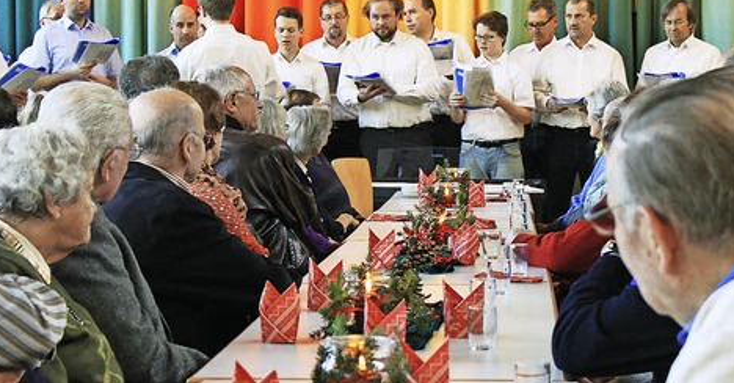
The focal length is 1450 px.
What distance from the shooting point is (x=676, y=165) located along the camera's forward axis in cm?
158

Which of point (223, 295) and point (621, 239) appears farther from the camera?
point (223, 295)

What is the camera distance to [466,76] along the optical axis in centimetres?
925

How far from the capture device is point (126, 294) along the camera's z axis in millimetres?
3420

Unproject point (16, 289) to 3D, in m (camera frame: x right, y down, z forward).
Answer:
(-0.64, 0.18, 2.61)

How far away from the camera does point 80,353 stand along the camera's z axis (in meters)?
3.05

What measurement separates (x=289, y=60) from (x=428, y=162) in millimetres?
2076

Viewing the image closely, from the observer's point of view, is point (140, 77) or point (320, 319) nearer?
point (320, 319)

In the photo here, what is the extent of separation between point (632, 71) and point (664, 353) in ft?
26.7

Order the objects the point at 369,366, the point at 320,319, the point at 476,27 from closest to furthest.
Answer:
the point at 369,366 < the point at 320,319 < the point at 476,27

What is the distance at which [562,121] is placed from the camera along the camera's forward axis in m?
10.2

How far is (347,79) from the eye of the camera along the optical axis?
9.92m

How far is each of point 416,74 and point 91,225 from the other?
6750 millimetres

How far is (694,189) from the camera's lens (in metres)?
1.57

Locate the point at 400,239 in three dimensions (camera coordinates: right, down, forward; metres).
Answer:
(0.12, 0.17, 5.25)

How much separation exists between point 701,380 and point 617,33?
31.7ft

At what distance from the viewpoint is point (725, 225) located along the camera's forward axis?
5.22 ft

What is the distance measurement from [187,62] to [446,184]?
10.2 feet

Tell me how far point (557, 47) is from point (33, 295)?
26.2 ft

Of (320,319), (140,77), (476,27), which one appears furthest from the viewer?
(476,27)

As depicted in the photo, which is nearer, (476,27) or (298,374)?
(298,374)

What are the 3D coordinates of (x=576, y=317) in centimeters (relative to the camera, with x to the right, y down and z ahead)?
(44, 27, 307)

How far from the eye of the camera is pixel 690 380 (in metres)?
1.49
